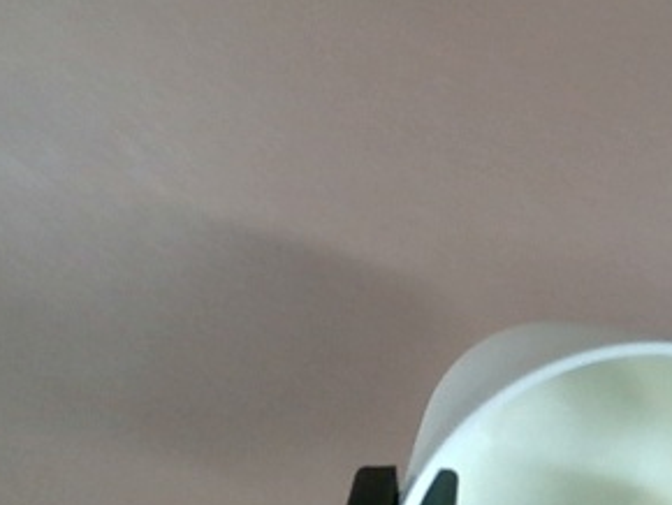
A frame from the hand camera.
| far object the spot at (541, 418) vs the spot at (177, 184) | the spot at (177, 184) |
| depth at the spot at (381, 45) | 29.8 cm |
| the spot at (538, 86) z-depth | 29.2 cm |
| the spot at (186, 126) camera depth | 30.4 cm |
| the spot at (485, 205) camera depth | 29.5 cm |
| Euclidean the spot at (177, 184)–the spot at (186, 126) | 1.9 cm |
